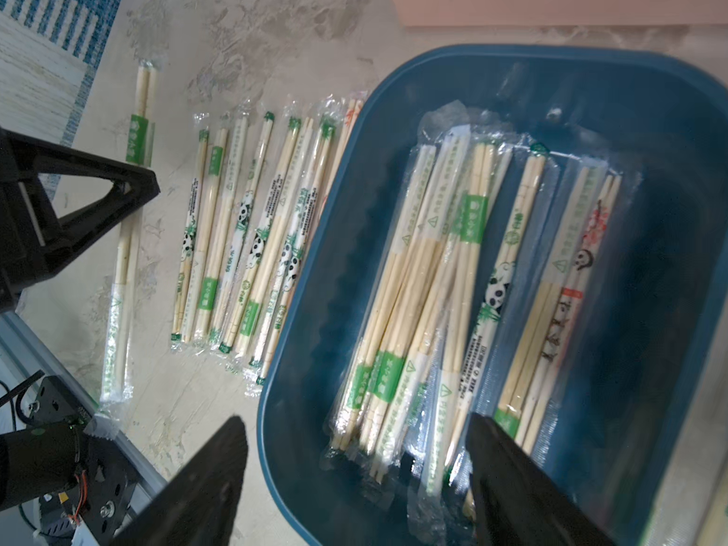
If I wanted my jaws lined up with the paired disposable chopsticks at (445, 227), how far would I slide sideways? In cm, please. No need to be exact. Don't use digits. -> right: five centimetres
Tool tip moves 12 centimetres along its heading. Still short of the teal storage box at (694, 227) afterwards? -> no
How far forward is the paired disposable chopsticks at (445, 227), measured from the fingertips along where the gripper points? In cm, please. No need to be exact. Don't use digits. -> thirteen centimetres
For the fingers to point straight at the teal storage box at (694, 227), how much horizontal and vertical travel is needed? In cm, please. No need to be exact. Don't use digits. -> right: thirteen centimetres / up: four centimetres
